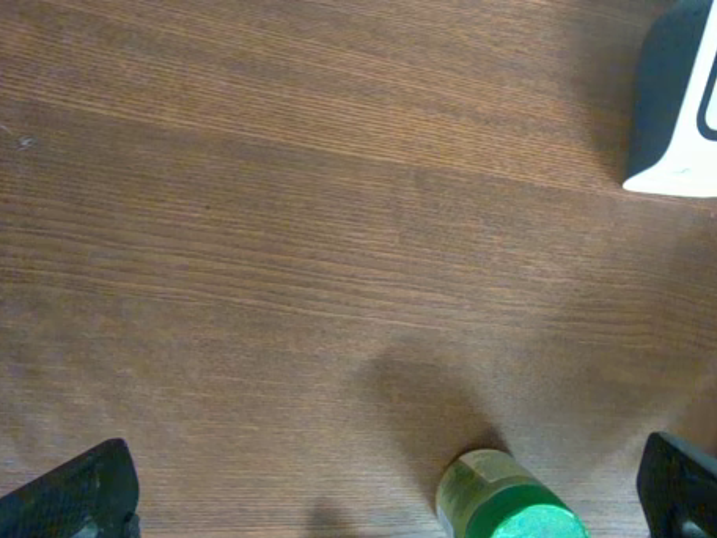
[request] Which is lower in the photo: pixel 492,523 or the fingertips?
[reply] pixel 492,523
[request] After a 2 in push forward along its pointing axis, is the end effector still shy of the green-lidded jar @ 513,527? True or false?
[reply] true
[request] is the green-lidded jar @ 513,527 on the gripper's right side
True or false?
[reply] true
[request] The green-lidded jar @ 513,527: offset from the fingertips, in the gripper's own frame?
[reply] right by 2.6 in, down by 6.4 in, forward by 4.5 in
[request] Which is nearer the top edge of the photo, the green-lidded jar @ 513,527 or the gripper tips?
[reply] the gripper tips
